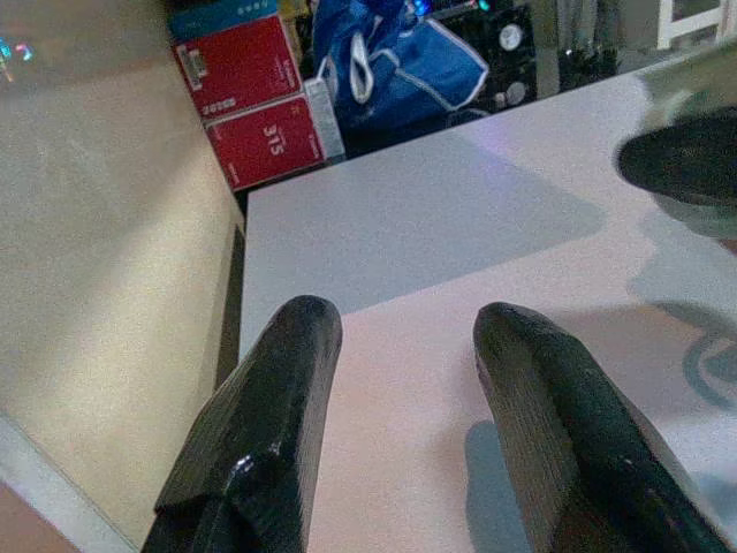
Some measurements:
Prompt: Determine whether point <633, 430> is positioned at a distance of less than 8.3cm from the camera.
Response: yes

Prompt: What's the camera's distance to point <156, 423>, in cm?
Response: about 26.3cm

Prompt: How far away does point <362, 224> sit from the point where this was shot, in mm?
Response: about 475mm

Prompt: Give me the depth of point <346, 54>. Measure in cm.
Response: about 73.2cm

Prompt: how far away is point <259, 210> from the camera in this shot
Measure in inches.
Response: about 23.6in

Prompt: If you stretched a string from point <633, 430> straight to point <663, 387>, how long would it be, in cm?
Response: about 19.5cm

